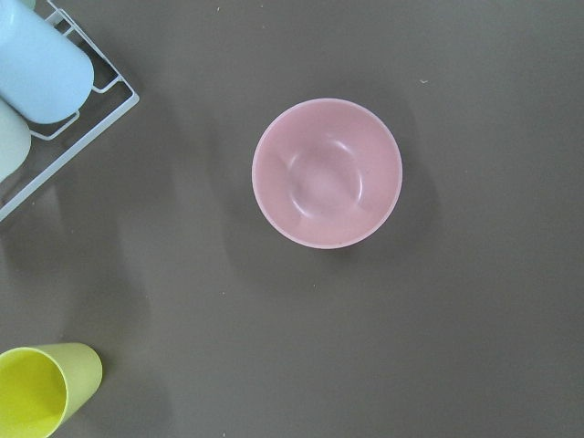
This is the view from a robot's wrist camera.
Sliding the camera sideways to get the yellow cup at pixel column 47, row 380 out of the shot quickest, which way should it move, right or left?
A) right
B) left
A

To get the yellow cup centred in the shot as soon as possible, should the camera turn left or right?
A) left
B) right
A

